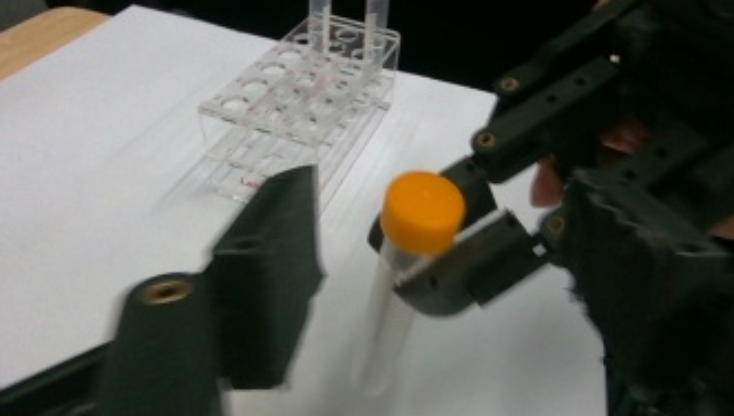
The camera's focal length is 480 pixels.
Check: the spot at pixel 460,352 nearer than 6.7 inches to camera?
no

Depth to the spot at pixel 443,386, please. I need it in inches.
10.2 inches

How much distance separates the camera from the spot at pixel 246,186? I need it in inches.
13.7 inches

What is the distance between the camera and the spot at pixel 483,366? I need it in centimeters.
26.8 centimeters

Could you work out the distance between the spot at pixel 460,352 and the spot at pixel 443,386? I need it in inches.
0.9 inches

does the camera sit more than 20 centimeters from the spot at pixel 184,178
yes

